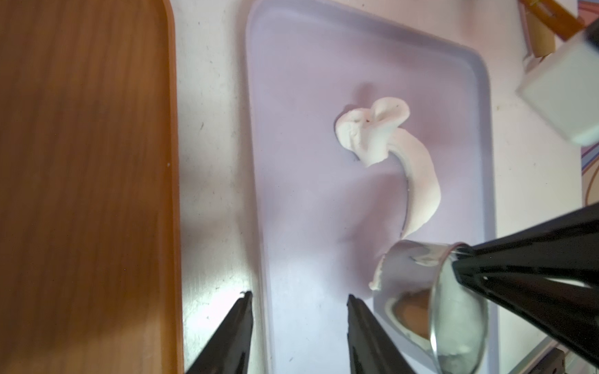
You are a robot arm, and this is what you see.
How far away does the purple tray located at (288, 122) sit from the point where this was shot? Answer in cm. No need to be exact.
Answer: 15 cm
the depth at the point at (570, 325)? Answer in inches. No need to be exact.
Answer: 5 in
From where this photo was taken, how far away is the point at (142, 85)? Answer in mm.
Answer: 112 mm
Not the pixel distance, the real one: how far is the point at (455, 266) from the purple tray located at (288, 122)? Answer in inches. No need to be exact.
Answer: 5 in
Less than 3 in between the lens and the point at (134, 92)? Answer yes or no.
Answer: No
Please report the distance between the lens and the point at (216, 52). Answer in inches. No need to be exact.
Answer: 5 in
